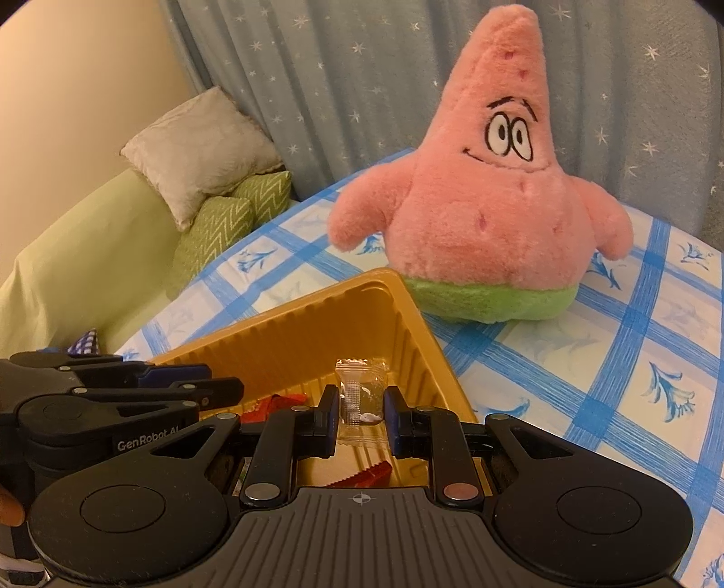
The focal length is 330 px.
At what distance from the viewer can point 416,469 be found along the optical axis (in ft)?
0.672

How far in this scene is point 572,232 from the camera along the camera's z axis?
0.620ft

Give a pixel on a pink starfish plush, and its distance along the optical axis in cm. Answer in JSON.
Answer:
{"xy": [475, 216], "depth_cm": 18.9}

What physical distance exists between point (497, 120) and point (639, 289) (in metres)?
0.226

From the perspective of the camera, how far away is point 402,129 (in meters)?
0.631

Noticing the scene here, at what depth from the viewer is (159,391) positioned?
14.4 centimetres

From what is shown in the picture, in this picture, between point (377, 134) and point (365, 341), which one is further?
point (377, 134)

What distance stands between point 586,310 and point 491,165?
16.8cm

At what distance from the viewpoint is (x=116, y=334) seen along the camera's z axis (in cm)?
99.9

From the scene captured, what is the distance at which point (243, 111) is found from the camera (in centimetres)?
101.6

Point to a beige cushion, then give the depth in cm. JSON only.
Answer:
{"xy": [203, 149], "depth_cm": 90.5}

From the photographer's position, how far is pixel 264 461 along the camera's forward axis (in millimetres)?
68

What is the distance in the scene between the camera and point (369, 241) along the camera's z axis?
403 mm

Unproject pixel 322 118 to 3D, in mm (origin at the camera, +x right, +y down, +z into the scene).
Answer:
(-98, -489, 749)

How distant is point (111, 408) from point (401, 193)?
21.0 cm

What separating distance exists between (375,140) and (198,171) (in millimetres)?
567

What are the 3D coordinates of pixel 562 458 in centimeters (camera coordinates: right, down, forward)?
(4.6, 3.3, 6.2)

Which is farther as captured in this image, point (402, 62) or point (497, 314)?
point (402, 62)

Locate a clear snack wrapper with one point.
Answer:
[359, 384]
